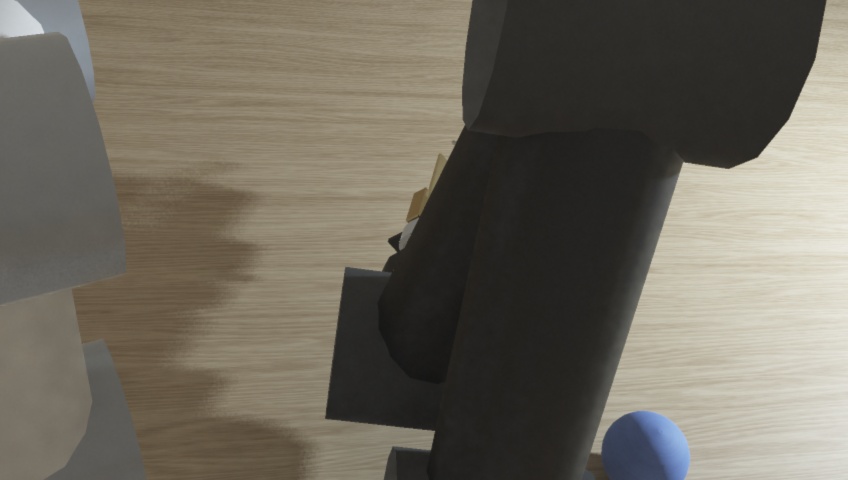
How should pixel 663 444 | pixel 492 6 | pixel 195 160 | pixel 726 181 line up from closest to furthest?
pixel 492 6 → pixel 663 444 → pixel 195 160 → pixel 726 181

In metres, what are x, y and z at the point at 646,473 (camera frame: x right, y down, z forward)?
(0.165, 0.173, 0.595)

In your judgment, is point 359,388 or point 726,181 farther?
point 726,181

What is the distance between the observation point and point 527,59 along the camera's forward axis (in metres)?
0.29

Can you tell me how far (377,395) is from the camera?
0.53 meters

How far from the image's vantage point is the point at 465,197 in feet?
1.31

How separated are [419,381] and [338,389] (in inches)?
2.08

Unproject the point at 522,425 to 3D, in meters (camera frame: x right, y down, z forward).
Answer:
(0.047, 0.088, 0.381)

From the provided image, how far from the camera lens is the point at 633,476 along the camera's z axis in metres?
0.60

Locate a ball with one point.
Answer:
[645, 448]

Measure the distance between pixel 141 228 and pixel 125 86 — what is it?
0.23m

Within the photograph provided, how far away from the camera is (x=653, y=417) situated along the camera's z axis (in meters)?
0.62

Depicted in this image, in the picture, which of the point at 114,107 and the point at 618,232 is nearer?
the point at 618,232

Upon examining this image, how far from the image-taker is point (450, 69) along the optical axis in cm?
104.1

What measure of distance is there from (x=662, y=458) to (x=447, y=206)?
302mm

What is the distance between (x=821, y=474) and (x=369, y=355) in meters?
0.43

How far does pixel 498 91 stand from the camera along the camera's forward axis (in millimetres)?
305

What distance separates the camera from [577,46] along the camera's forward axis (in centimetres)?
29.2
